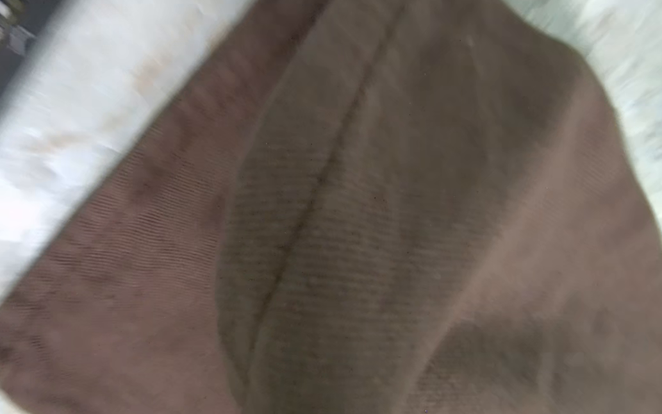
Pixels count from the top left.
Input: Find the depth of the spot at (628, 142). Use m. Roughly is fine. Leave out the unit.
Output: 0.19
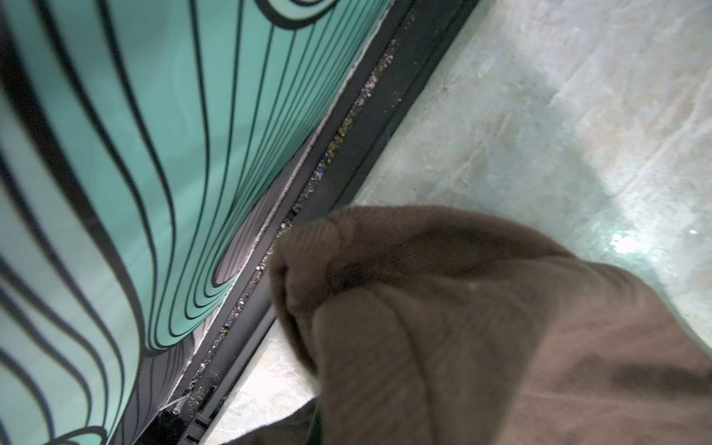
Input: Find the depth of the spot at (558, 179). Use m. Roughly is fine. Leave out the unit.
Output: 0.15
